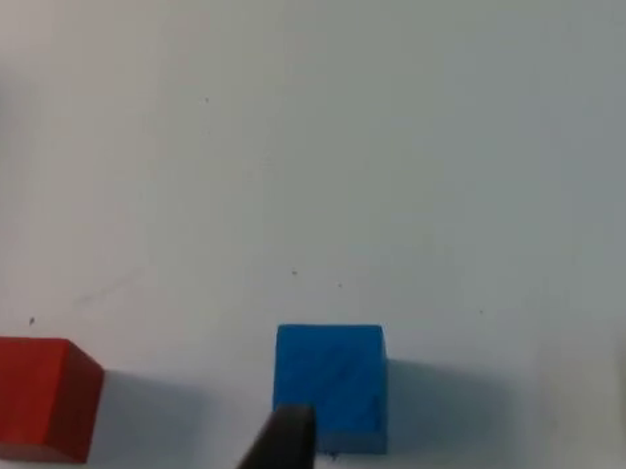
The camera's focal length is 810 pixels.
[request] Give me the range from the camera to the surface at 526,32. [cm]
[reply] About 50.4 cm.
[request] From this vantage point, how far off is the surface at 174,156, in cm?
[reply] About 49.5 cm.
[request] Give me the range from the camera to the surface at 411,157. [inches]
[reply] About 18.6 in.
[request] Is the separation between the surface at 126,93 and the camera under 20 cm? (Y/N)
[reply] N.
